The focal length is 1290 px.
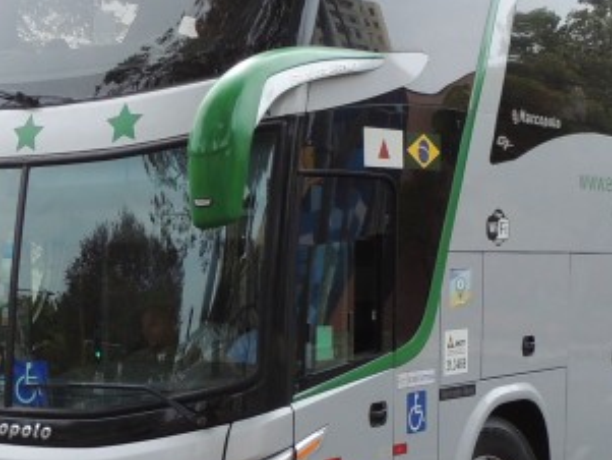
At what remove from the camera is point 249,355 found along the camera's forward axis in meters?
5.57

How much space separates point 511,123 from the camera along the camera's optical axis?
7.45 metres

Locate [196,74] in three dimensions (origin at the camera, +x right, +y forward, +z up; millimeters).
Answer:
(-502, 5858, 710)

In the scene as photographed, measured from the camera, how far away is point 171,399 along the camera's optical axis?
18.0 ft

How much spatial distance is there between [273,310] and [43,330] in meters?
1.07

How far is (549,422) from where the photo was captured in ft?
25.7

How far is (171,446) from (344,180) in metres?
1.52

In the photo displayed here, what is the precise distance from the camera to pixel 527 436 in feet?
26.0

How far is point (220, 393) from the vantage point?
551 centimetres

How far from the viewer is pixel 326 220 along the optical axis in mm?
5980

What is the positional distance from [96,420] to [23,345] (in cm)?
55

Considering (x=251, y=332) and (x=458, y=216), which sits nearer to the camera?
(x=251, y=332)

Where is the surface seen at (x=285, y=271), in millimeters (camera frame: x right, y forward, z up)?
(-91, 5681, -184)

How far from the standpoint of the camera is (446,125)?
269 inches

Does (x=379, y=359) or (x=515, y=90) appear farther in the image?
(x=515, y=90)

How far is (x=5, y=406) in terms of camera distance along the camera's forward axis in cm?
580

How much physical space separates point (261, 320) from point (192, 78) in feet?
3.81

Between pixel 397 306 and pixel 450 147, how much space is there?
978 mm

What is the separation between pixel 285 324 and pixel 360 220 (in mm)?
802

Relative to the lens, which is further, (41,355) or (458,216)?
(458,216)

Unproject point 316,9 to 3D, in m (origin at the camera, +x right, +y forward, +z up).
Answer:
(0.05, 6.00, 1.03)
